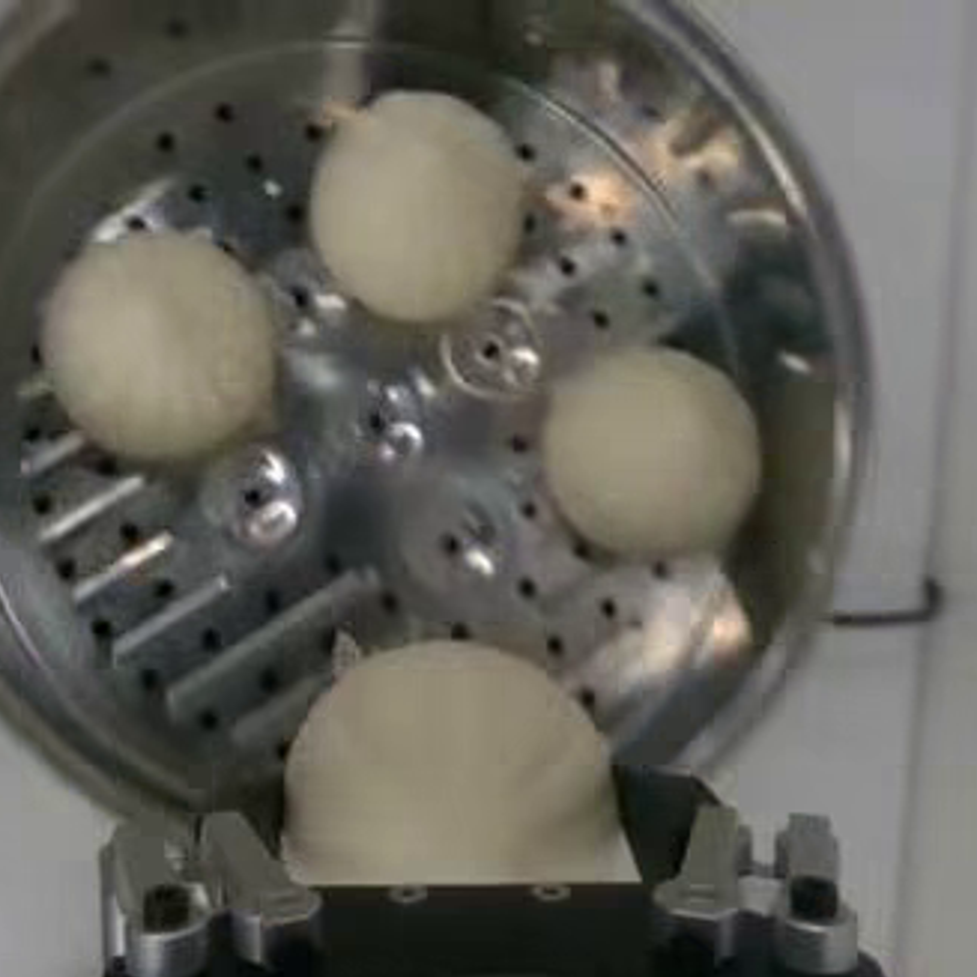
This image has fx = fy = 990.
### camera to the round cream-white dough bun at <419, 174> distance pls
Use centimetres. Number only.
31.6

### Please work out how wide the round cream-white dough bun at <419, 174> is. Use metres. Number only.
0.070

